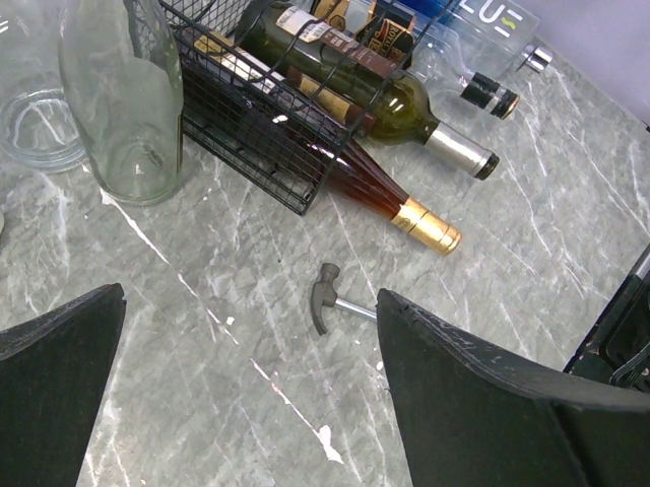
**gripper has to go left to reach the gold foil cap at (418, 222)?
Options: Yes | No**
No

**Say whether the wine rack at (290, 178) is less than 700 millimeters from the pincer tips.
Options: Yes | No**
Yes

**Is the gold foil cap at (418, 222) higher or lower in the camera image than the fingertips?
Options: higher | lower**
higher

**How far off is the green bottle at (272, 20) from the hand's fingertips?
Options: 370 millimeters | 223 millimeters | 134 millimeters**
370 millimeters

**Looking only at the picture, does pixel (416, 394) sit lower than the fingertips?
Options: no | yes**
yes

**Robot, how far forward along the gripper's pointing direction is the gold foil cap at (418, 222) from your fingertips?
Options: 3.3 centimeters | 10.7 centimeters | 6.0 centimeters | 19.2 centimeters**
19.2 centimeters

